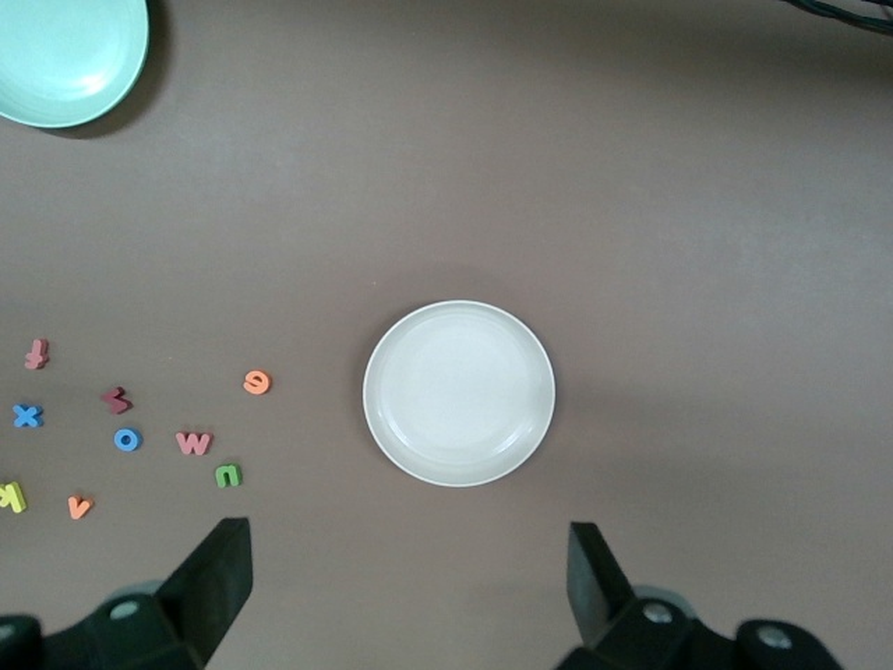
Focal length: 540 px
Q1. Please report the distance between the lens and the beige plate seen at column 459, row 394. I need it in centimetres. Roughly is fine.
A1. 58 centimetres or so.

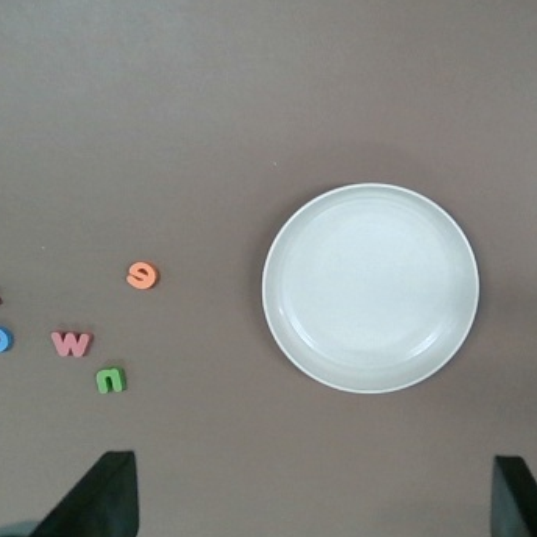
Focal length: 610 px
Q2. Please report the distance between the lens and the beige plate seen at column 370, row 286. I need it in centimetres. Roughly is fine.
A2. 57 centimetres or so.

